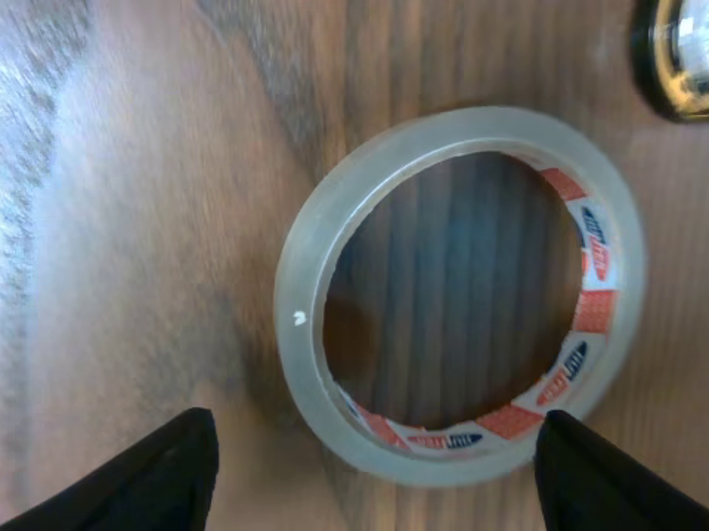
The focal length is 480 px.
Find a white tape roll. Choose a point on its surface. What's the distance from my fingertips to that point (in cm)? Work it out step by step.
Where the fingertips would meet: at (367, 435), depth ≈ 9.5 cm
White tape roll: at (468, 452), depth ≈ 12.5 cm
Ahead = object depth - fingertip depth = 12.5 - 9.5 = 3.0 cm
Right of the fingertips ≈ 2.6 cm
Down from the fingertips ≈ 1.5 cm
Straight-line distance = √(ahead² + right² + down²) = √(3.0² + 2.6² + 1.5²) = 4.2 cm
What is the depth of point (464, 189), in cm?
11.5
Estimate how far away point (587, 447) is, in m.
0.076
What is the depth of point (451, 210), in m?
0.115
